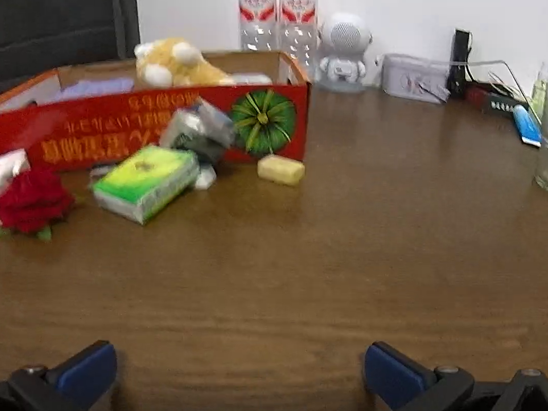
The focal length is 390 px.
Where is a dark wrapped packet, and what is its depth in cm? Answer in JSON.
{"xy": [198, 130], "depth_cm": 25.1}
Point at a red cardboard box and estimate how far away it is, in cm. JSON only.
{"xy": [86, 130], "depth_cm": 30.3}
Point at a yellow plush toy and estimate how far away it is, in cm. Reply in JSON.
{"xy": [179, 63], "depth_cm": 27.7}
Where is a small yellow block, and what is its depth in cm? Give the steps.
Location: (281, 169)
Opposite edges: (257, 163), (303, 177)
Apparent size = √((303 - 257)² + (177 - 163)²) = 48 px
Actual size ≈ 3.8 cm
Distance from the camera = focal length × actual size / apparent size = 390 × 3.8 / 48 = 30.9 cm
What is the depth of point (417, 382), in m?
0.092
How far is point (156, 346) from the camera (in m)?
0.171
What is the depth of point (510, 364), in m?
0.149
